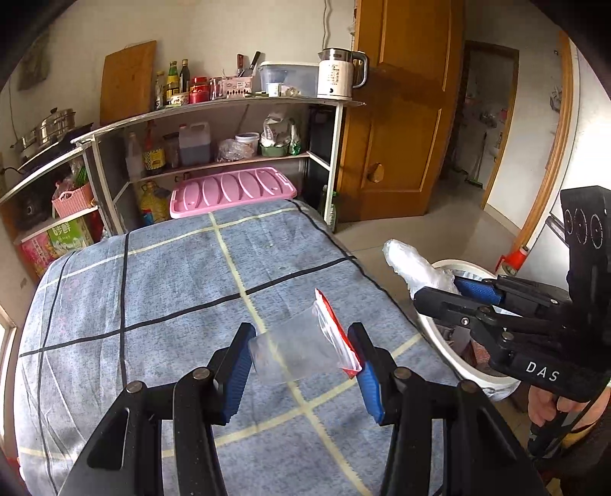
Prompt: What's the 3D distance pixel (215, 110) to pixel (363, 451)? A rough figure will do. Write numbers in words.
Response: one hundred thirty-eight centimetres

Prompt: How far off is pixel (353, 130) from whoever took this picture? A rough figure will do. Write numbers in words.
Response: one hundred three centimetres

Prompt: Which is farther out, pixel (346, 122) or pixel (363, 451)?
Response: pixel (346, 122)

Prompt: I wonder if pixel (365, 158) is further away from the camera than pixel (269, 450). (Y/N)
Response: Y

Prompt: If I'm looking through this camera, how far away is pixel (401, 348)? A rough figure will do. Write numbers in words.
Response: twenty-three centimetres

